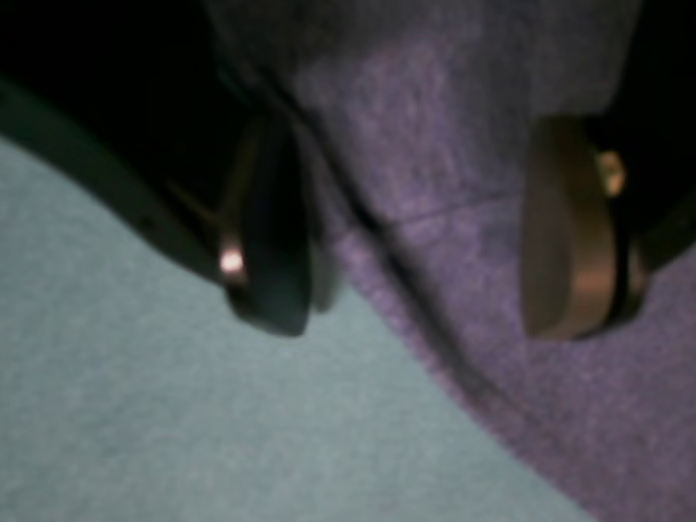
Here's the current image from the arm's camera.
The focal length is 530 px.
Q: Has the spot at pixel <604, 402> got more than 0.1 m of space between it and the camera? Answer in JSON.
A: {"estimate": true}
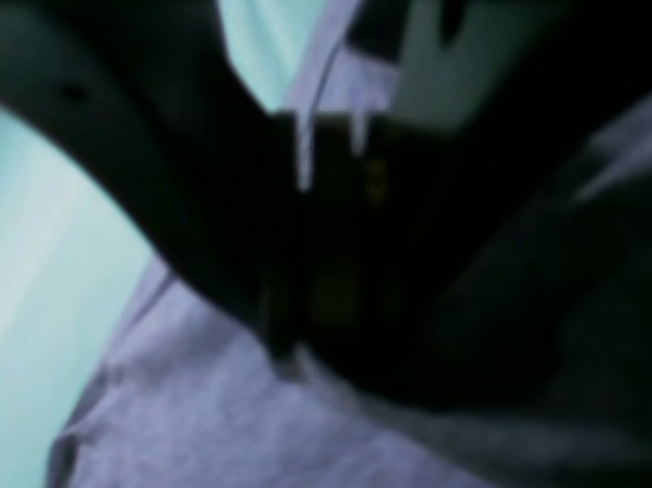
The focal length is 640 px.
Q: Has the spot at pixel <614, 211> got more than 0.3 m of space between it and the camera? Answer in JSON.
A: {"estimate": false}
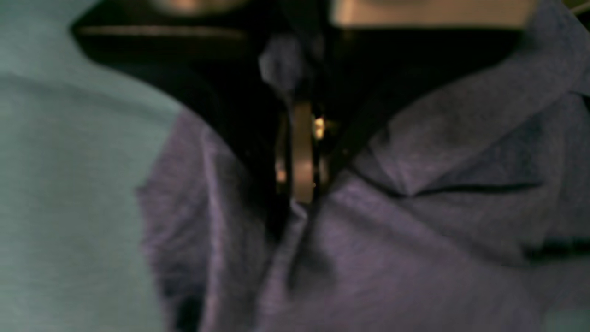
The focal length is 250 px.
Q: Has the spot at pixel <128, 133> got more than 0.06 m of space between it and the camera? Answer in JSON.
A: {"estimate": true}
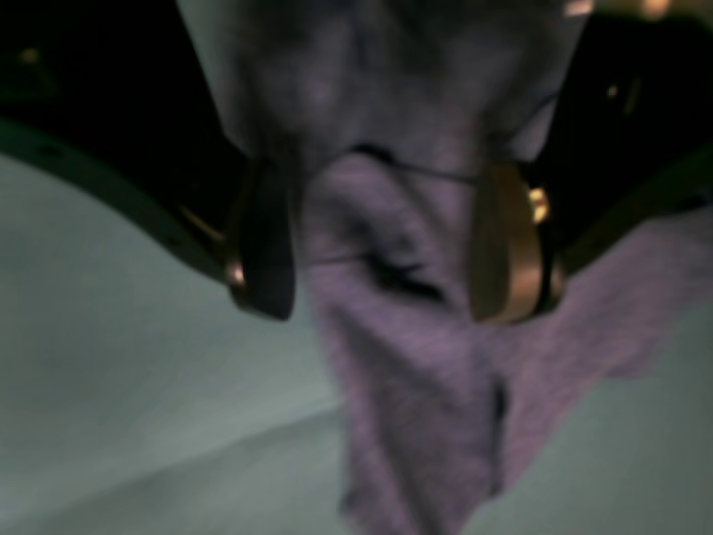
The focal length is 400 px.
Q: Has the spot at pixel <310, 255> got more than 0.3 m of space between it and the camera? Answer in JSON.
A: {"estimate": false}
